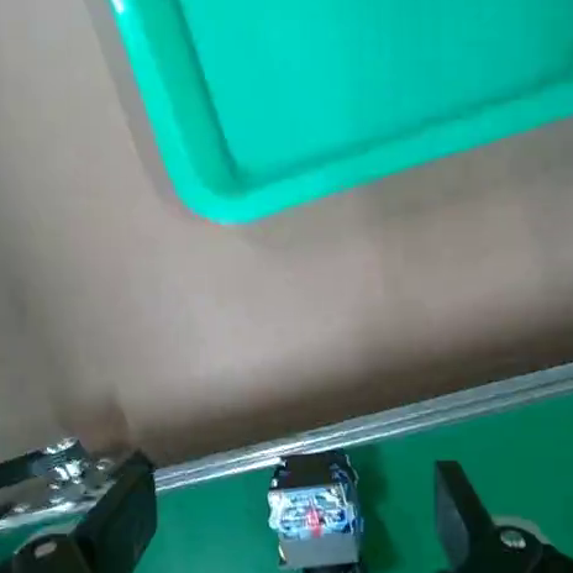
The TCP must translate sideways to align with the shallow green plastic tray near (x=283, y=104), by 1.6 centimetres left.
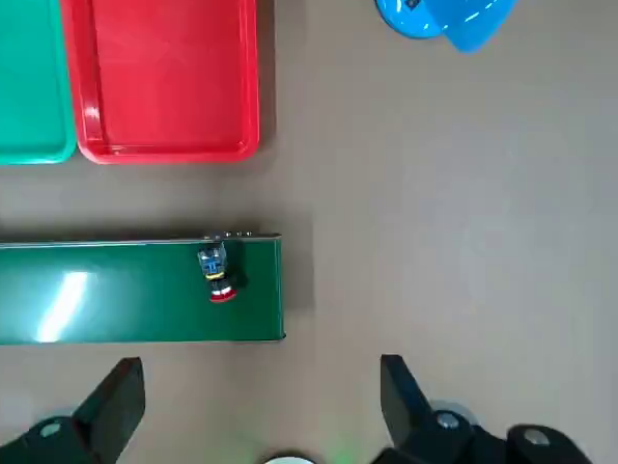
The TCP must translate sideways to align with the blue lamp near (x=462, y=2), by 13.2 centimetres right.
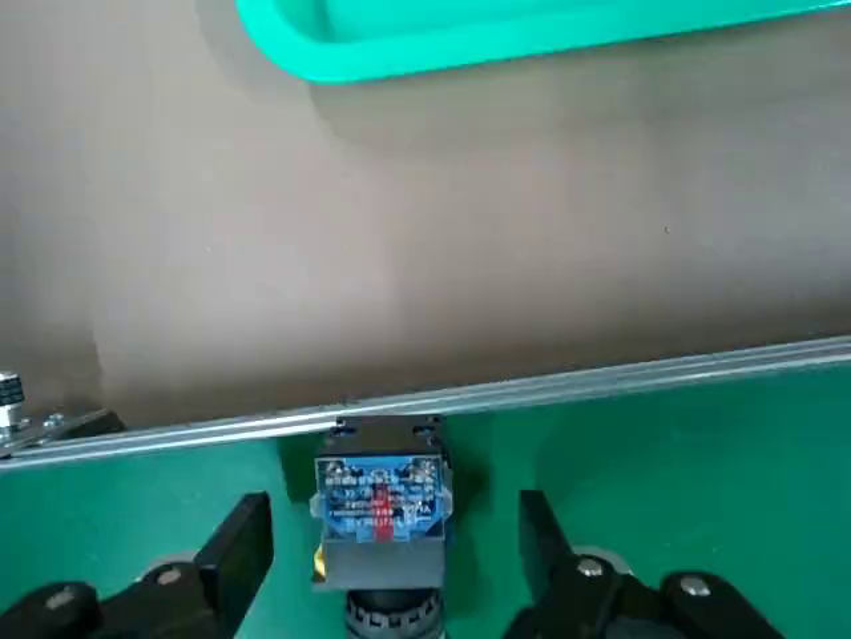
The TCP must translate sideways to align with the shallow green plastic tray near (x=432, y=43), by 1.0 centimetres right.
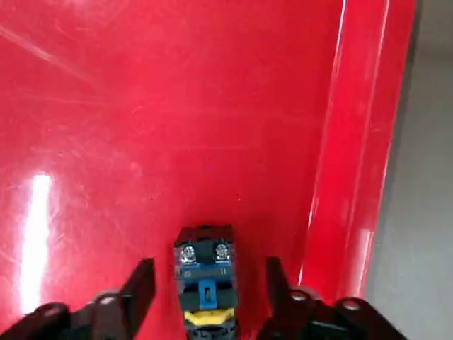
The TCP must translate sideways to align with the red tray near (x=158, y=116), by 3.2 centimetres left.
